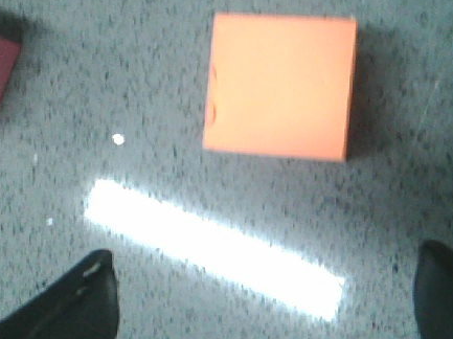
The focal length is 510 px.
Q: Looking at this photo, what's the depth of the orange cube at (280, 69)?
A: 21.7 centimeters, roughly.
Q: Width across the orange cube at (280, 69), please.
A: It measures about 6.1 centimeters.
